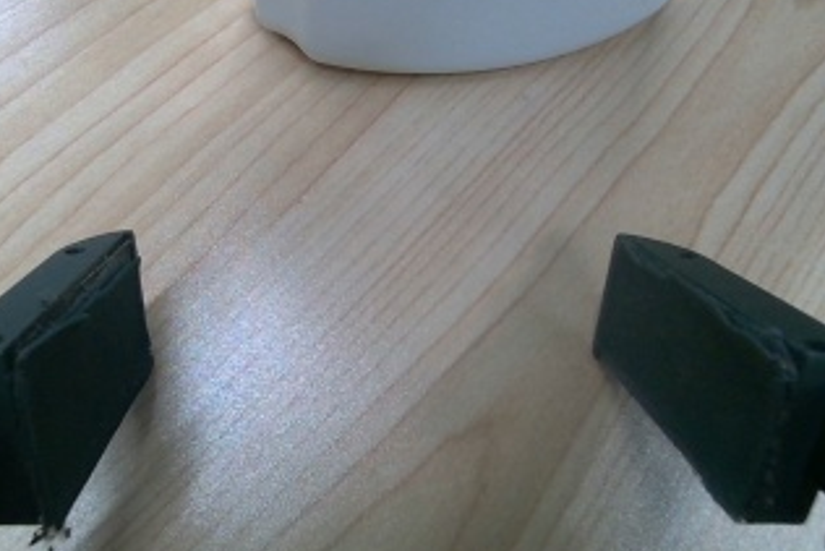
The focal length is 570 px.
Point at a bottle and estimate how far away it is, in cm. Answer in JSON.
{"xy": [463, 14], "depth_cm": 11.5}
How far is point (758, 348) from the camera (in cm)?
6.3
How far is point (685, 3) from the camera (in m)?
0.141
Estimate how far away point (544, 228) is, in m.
0.113
